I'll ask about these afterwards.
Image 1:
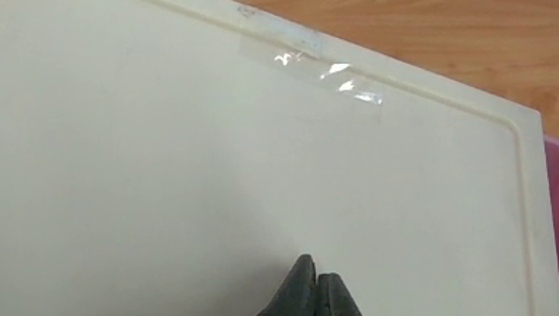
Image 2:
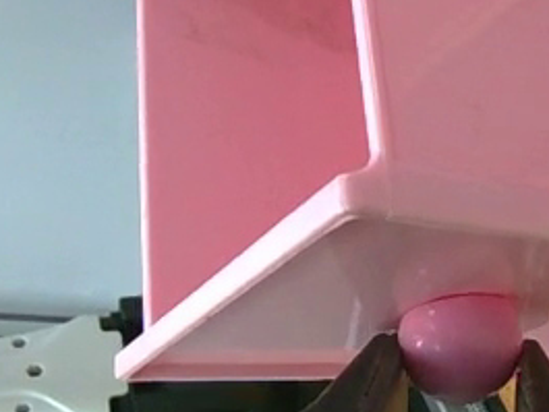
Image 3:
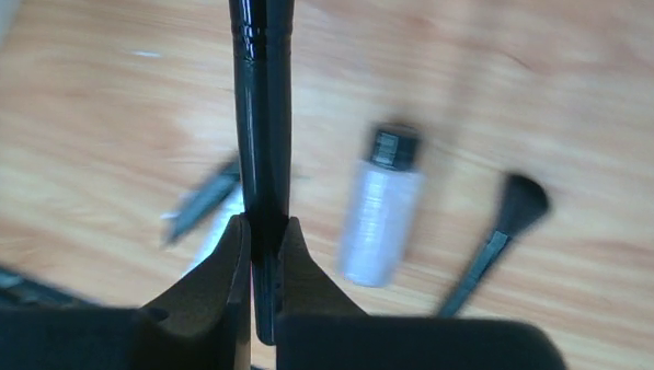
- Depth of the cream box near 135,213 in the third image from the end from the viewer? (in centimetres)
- Looks like 14.5 centimeters.
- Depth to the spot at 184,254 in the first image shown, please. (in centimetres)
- 14.4 centimeters from the camera.
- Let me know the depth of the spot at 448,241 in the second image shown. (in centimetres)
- It's roughly 10.8 centimeters from the lens.
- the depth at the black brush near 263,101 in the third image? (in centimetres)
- Looks like 11.1 centimeters.
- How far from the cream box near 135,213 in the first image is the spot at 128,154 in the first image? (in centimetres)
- It comes to 1.5 centimeters.
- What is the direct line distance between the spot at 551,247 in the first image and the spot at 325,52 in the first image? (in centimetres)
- About 8.8 centimeters, straight-line.
